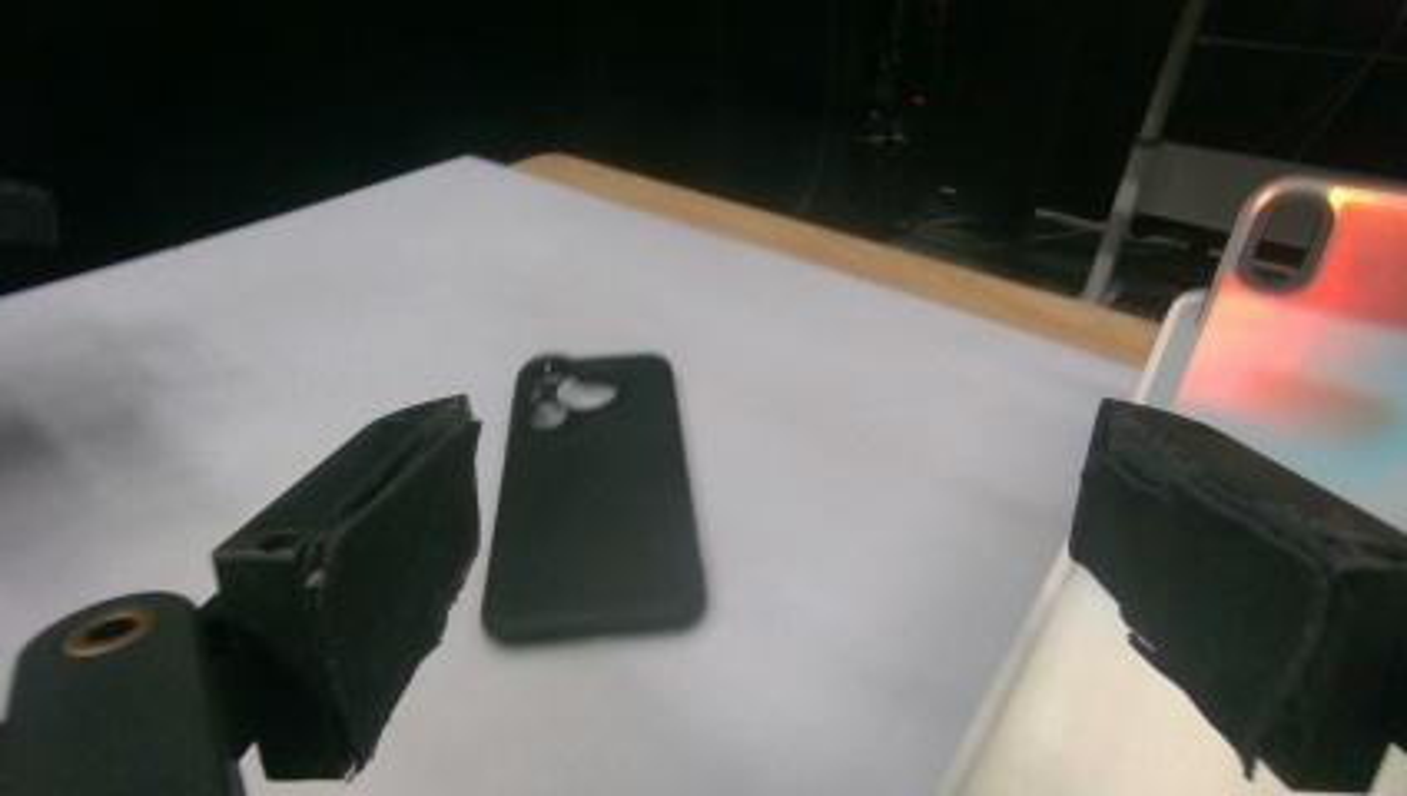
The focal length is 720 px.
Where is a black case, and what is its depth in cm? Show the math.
Position in the image: (595, 489)
Opposite edges: (499, 500), (691, 500)
Apparent span = 691 − 499 = 192 px
Physical span ≈ 7.7 cm
Distance = focal length × physical span ÷ apparent span = 720 × 7.7 ÷ 192 = 28.9 cm
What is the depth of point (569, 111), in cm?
160.7
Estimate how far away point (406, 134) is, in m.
1.308
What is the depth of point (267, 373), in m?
0.379
